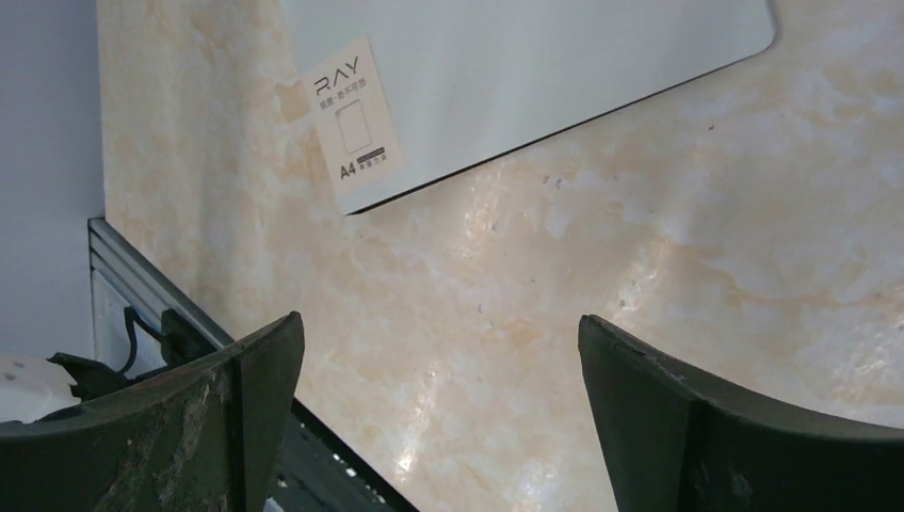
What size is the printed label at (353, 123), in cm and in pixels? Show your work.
Physical size ≈ 8.6 cm
Endpoints: (334, 55), (370, 183)
Size in pixels = √((370 − 334)² + (183 − 55)²) = 133 px
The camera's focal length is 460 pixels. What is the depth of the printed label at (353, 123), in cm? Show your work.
Distance from the camera = focal length × physical size ÷ size in pixels = 460 × 8.6 ÷ 133 = 29.7 cm
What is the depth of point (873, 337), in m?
0.173
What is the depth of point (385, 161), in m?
0.293
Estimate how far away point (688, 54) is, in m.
0.188
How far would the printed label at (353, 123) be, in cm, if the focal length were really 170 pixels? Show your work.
Distance from the camera = focal length × physical size ÷ size in pixels = 170 × 8.6 ÷ 133 = 11.0 cm
